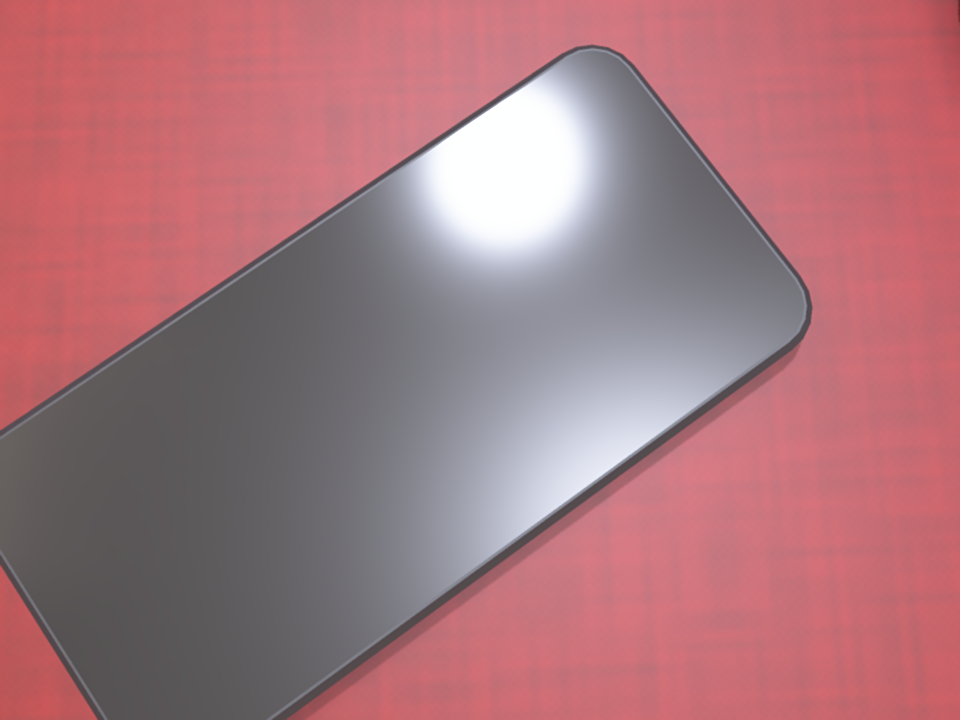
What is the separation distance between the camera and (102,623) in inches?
7.42

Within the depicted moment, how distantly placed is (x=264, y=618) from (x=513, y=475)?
0.050m

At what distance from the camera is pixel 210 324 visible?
7.80 inches

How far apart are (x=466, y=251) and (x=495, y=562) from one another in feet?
0.186

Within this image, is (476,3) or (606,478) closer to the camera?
(606,478)

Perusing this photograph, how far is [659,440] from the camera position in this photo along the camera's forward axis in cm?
19.6

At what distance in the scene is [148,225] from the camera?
0.210 metres

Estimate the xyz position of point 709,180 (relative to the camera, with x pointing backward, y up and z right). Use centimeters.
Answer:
(-20.4, 3.4, 4.3)

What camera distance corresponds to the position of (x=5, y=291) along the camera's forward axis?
0.680ft

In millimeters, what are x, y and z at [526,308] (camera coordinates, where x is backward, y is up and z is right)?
(-199, 9, 8)

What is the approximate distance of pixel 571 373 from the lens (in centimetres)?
19.7

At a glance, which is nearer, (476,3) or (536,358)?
(536,358)

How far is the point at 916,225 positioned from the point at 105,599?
16.6cm

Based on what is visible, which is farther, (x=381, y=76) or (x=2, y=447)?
(x=381, y=76)

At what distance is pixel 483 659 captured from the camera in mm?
196

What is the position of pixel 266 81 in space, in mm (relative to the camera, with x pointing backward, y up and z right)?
(-215, 55, -42)

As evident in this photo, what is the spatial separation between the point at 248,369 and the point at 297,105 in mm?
55

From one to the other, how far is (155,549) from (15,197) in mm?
75

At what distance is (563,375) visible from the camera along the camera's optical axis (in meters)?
0.197

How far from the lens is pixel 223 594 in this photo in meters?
0.190

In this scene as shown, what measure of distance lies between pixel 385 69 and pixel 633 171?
0.176ft
